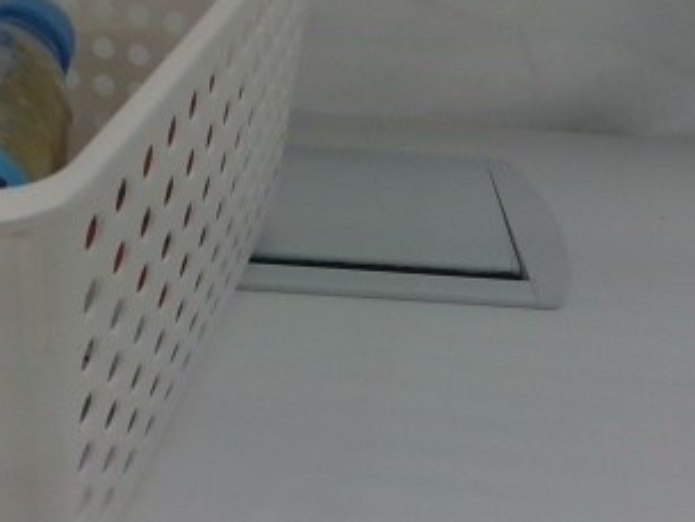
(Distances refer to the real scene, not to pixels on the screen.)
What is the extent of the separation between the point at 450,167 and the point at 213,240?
0.579 feet

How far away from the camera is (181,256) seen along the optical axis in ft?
0.949

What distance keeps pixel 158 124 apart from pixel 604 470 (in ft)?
0.650

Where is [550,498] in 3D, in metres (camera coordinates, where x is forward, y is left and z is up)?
(0.325, -0.064, -0.075)

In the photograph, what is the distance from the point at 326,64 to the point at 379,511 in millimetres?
279

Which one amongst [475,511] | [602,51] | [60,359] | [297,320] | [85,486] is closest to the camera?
[60,359]

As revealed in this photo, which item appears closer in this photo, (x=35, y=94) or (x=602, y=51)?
(x=35, y=94)

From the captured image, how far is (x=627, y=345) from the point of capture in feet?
1.277

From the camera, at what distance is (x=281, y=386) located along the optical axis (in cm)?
35.4

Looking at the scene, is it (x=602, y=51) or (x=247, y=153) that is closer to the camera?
(x=247, y=153)

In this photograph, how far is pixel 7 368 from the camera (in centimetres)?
19.3

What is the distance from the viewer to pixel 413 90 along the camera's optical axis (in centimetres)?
54.1

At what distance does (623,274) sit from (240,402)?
171 millimetres

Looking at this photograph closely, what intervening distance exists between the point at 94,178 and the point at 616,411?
0.234 metres

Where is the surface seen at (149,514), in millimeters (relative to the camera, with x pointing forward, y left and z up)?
(307, 60, -77)

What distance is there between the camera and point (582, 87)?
1.798ft

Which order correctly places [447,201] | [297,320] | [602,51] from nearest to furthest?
[297,320], [447,201], [602,51]

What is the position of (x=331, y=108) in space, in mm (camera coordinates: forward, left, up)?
(549, 9, 80)

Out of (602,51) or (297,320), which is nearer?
(297,320)

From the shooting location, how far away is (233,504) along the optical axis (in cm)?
31.3

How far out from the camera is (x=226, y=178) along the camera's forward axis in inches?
12.49

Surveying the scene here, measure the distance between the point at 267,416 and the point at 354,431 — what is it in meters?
0.030

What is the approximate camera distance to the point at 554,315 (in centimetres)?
39.9
